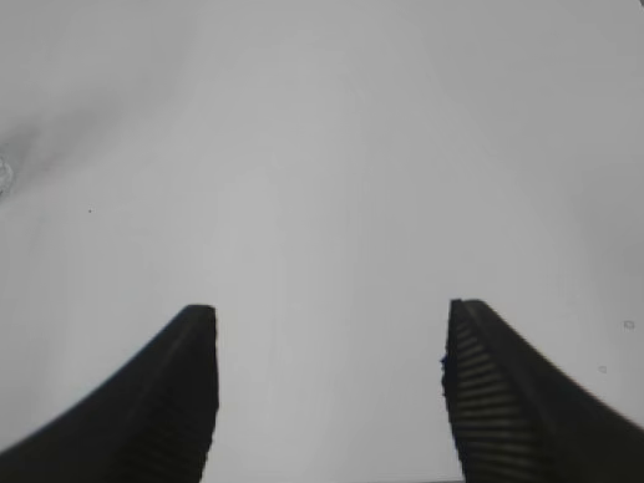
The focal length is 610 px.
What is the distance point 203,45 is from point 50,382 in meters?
0.309

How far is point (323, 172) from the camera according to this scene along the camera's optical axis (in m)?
0.455

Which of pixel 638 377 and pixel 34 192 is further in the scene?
pixel 34 192

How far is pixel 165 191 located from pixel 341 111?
15.3cm

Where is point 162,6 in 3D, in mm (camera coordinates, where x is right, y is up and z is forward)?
(-147, 216, 563)

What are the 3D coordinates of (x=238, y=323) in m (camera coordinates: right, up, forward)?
(-0.052, -0.051, 0.386)

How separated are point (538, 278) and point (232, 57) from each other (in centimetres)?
31.2

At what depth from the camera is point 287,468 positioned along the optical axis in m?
0.337

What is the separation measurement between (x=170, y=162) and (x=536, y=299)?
27.8 cm

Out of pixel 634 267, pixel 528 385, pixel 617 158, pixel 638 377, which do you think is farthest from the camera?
pixel 617 158

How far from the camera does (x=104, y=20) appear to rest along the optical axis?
0.550 metres

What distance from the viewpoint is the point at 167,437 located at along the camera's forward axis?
0.090 meters

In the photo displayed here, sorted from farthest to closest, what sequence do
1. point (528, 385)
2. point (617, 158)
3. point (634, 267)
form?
1. point (617, 158)
2. point (634, 267)
3. point (528, 385)

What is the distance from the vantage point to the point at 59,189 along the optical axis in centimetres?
44.4

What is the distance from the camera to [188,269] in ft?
1.338

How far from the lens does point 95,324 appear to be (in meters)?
0.386

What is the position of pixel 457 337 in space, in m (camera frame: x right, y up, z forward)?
(0.024, -0.017, 0.110)

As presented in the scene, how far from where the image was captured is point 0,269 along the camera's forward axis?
1.338 ft

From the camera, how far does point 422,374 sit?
366 mm

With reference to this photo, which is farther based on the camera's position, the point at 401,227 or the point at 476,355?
the point at 401,227

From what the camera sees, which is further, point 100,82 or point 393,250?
point 100,82

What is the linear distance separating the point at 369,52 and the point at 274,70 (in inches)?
3.35

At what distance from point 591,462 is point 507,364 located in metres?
0.024
